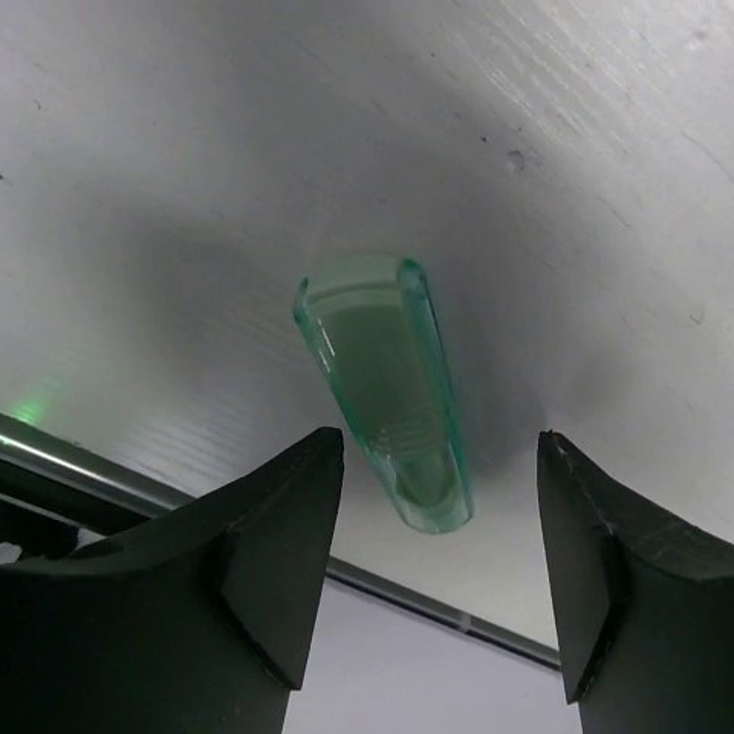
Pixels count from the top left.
Prompt: How far off are the gripper fingertips from the mint-green stick at (386, 384)?
Response: 25 millimetres

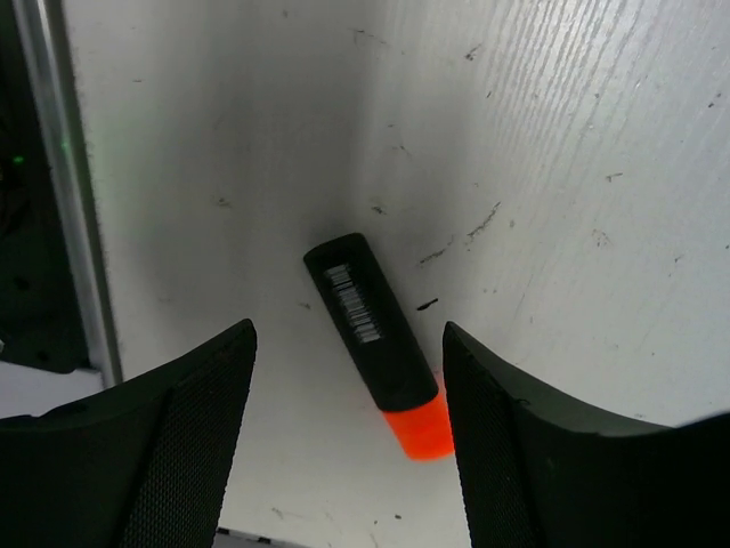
Prompt: How far off are the gripper fingertips from the orange cap at (421, 430)?
Response: 64 millimetres

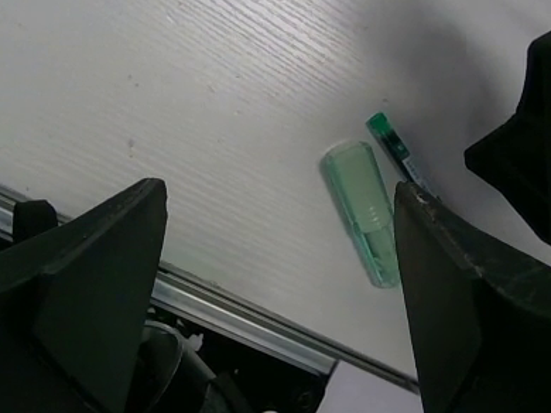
Prompt: How far off are the gripper fingertips from the mint stick at (362, 210)?
Response: 162 millimetres

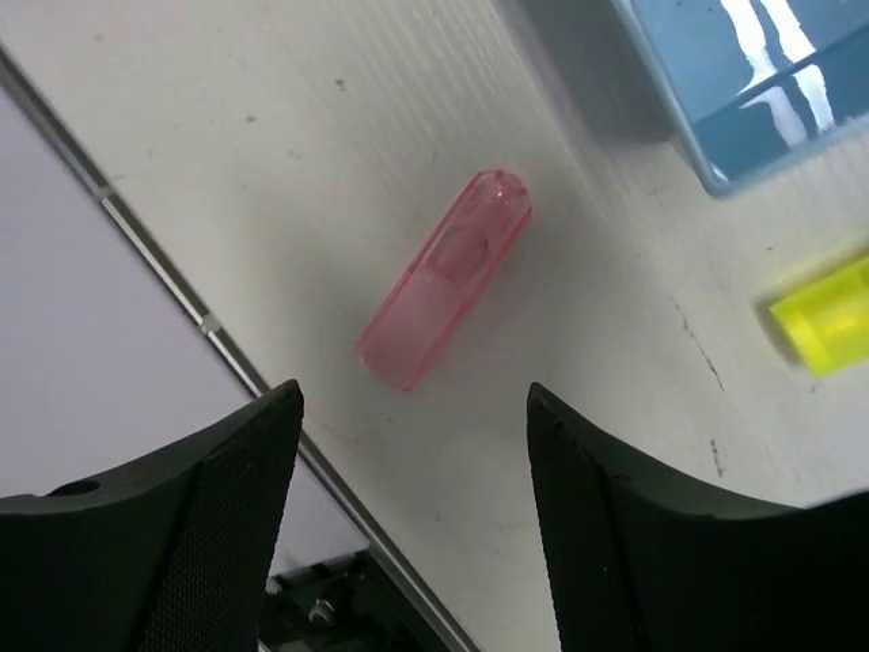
Prompt: How far off are the gripper fingertips from the yellow-capped highlighter at (822, 315)?
Response: 114 millimetres

